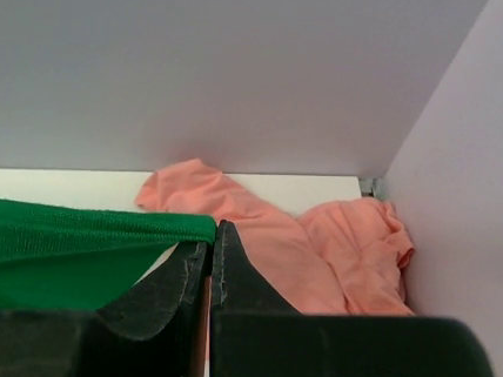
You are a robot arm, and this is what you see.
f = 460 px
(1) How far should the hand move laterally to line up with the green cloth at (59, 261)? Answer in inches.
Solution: left by 1.7 inches
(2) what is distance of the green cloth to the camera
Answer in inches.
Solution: 5.1 inches
